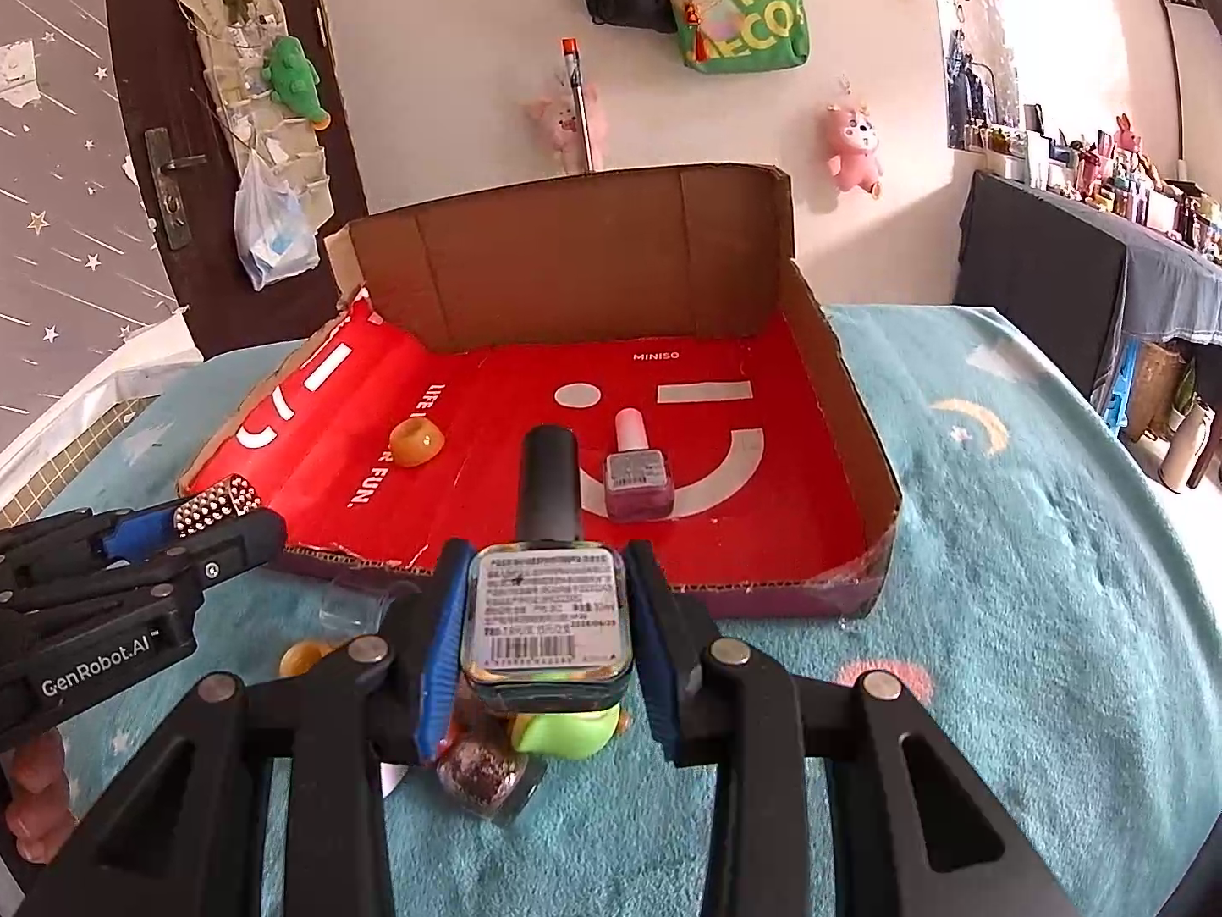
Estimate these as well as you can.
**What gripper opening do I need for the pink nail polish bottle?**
3.2cm

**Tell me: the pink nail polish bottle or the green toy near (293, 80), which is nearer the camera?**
the pink nail polish bottle

